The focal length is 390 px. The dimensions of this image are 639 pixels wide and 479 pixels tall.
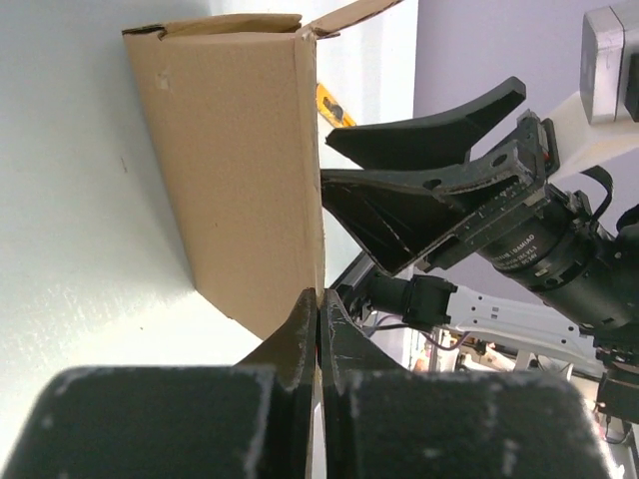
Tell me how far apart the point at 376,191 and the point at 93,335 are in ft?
0.613

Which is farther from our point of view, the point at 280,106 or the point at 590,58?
the point at 590,58

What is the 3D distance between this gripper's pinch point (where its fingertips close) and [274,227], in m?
0.035

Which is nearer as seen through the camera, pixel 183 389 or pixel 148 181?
pixel 183 389

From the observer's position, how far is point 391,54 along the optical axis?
23.50 inches

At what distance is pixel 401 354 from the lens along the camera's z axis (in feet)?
3.453

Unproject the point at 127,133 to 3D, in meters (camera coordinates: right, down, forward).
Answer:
(-0.115, -0.064, 0.228)

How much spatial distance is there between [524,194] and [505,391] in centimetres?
16.6

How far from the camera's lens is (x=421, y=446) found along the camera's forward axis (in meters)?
0.030

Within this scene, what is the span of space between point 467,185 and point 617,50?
0.251 ft

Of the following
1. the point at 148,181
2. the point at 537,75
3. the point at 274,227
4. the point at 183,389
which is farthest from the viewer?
the point at 537,75

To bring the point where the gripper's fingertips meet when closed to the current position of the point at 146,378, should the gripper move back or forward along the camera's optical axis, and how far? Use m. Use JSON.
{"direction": "back", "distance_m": 0.115}

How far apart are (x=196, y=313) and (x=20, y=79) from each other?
189mm

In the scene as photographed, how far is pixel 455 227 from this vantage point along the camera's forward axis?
20.2 cm

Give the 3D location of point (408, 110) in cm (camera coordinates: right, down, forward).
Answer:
(16.1, -24.8, 72.8)

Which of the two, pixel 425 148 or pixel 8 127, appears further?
pixel 425 148

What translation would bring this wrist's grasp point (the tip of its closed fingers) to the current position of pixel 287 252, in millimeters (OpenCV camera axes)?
(-13, -13, 17)

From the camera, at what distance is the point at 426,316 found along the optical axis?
23.29 inches

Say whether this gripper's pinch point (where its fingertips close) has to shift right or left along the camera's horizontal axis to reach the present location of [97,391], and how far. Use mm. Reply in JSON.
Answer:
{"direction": "left", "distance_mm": 18}

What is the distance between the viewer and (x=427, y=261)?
0.235 m

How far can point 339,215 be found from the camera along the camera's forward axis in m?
0.235

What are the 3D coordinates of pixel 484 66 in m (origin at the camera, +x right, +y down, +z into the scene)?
(0.302, -0.329, 0.721)

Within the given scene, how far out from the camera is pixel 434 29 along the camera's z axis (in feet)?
2.396

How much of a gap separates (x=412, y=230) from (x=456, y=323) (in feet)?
1.303

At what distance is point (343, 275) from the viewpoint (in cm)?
57.6

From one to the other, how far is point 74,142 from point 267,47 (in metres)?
0.138

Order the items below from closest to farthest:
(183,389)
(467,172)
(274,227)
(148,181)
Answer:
(183,389) < (274,227) < (467,172) < (148,181)
